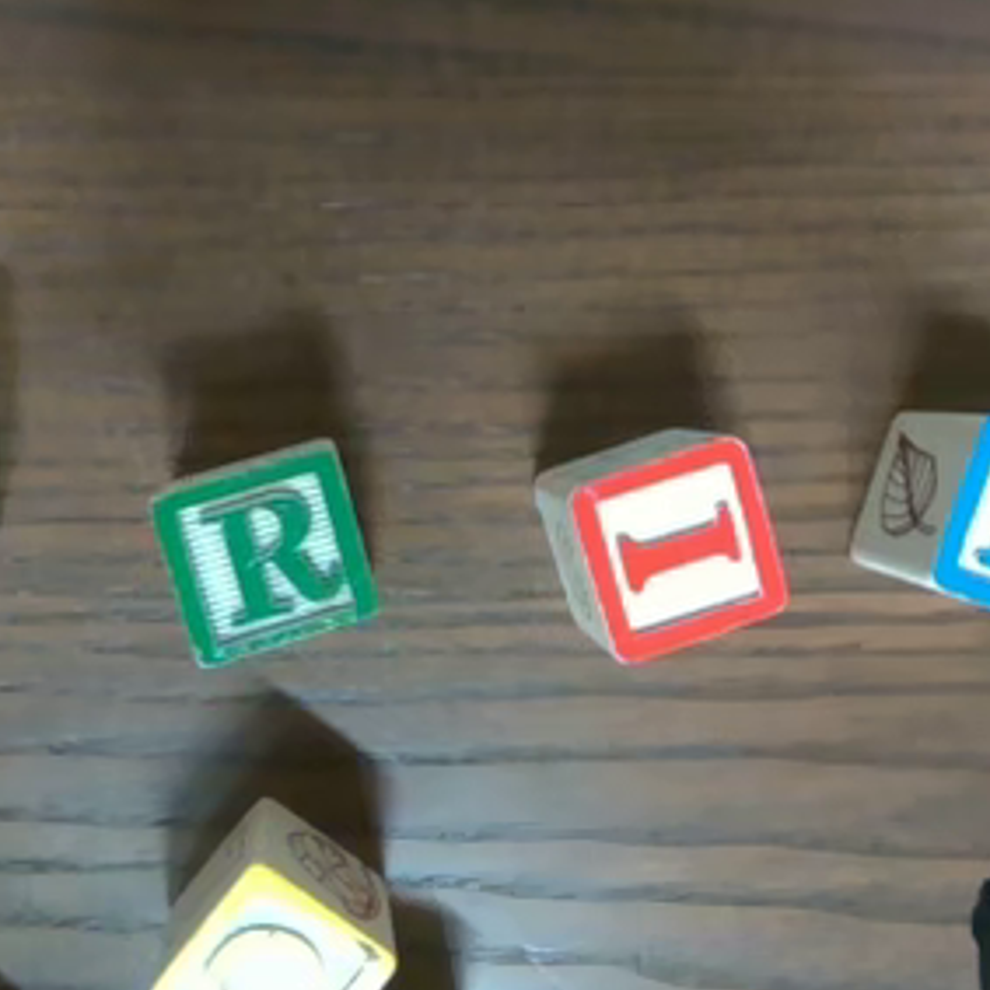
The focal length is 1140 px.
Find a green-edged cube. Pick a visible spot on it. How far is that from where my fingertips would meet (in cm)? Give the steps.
Where the fingertips would meet: at (409, 904), depth ≈ 9.5 cm
Green-edged cube: at (267, 564), depth ≈ 17.8 cm
Ahead = object depth − fingertip depth = 17.8 − 9.5 = 8.3 cm
Right of the fingertips ≈ -2.3 cm
Down from the fingertips ≈ -2.4 cm
Straight-line distance = √(ahead² + right² + down²) = √(8.3² + (-2.3)² + (-2.4)²) = 8.9 cm
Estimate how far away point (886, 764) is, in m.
0.223
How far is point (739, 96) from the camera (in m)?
0.209
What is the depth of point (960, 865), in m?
0.227
